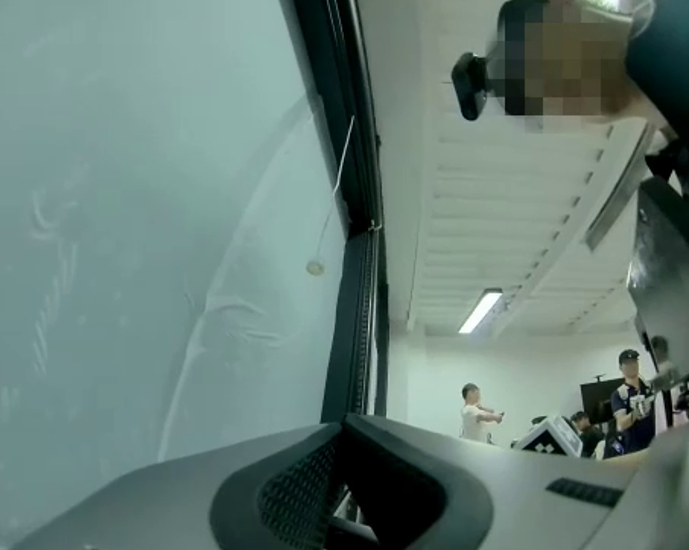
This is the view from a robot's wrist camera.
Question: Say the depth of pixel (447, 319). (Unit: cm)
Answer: About 341.5 centimetres.

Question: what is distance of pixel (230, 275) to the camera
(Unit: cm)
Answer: That's 20.6 centimetres.

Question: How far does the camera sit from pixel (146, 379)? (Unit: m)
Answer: It's roughly 0.109 metres from the lens.

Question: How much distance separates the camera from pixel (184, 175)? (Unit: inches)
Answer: Maybe 6.1 inches.

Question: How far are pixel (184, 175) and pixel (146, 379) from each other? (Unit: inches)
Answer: approx 5.9 inches

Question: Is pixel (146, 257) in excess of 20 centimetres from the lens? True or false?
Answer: False

